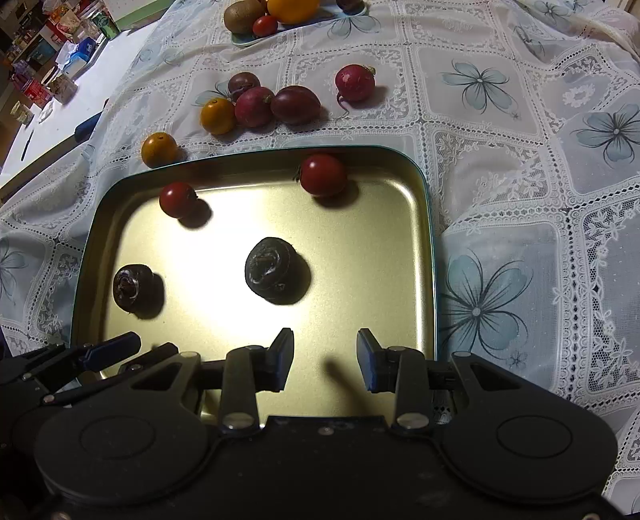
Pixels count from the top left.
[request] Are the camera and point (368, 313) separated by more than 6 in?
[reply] Yes
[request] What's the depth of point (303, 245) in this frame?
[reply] 8.9 in
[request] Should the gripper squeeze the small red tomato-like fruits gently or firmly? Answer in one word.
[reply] Gently
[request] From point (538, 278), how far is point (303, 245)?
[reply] 6.5 in
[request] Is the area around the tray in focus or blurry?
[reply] In focus
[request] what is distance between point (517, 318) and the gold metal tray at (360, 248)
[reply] 4.8 in
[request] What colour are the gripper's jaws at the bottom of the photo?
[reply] Black
